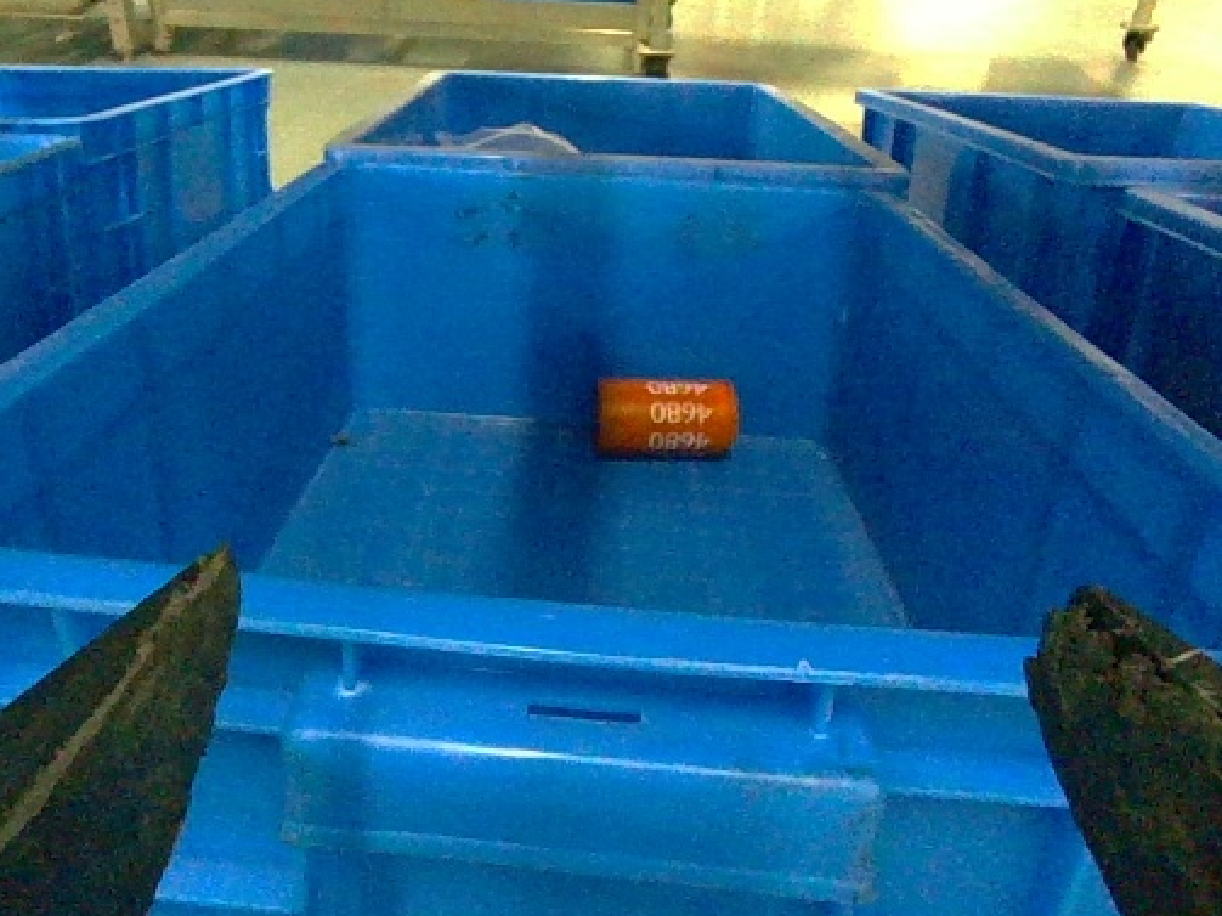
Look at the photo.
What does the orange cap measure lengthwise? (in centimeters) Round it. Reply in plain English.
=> Somewhere around 8 cm.
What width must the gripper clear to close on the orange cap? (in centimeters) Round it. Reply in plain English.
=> Probably around 4 cm.
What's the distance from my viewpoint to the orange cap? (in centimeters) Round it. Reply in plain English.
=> Close to 54 cm.
